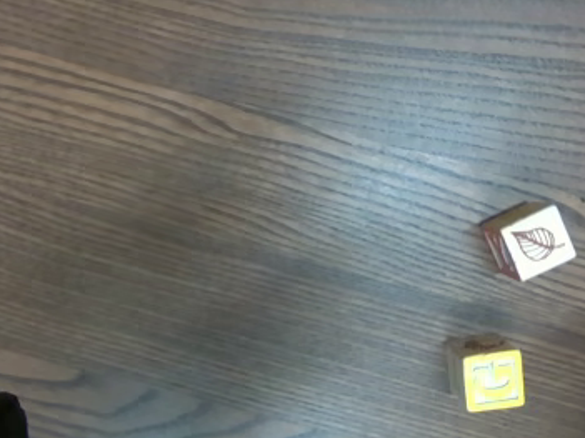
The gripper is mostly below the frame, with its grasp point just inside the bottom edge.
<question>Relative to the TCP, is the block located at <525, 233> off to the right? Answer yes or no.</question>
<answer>Yes</answer>
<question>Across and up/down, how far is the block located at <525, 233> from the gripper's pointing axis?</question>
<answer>Right 11.1 centimetres; down 4.5 centimetres</answer>
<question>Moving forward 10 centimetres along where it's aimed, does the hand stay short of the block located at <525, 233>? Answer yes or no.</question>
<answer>Yes</answer>
